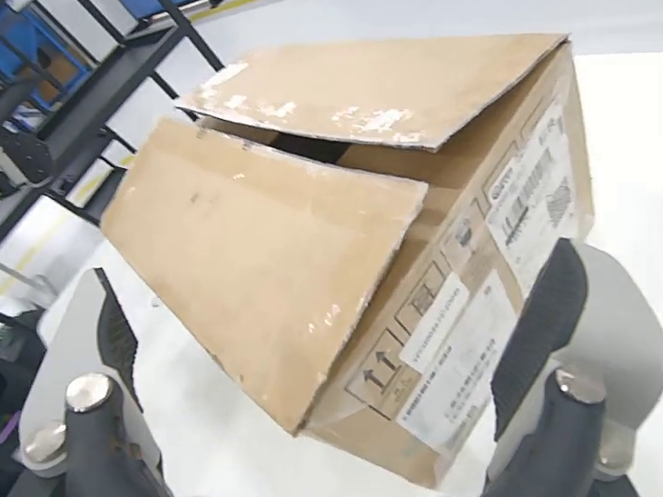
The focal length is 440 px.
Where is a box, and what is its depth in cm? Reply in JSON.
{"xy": [358, 216], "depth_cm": 21.1}
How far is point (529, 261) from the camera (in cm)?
27.7
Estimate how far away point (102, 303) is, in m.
0.099
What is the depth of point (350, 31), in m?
2.167
